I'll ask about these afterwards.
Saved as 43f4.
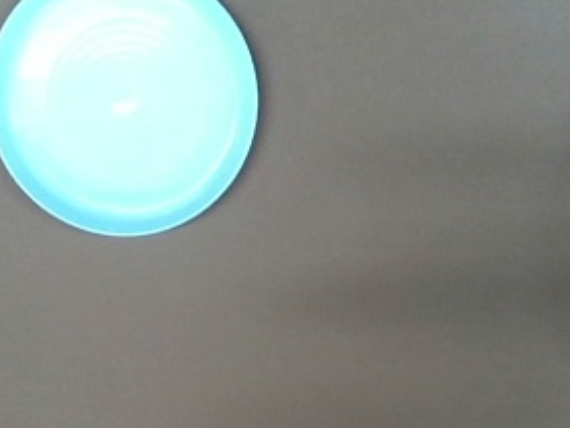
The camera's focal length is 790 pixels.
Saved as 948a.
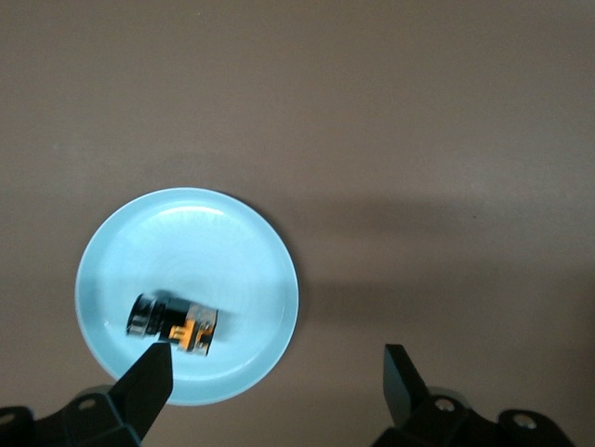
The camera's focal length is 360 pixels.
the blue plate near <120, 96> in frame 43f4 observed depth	55 cm
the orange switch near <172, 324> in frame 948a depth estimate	28 cm
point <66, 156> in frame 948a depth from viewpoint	31 cm
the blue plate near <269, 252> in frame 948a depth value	31 cm
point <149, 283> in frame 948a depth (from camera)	32 cm
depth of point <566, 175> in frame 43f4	58 cm
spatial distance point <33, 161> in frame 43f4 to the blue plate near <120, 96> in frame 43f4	8 cm
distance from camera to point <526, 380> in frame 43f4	60 cm
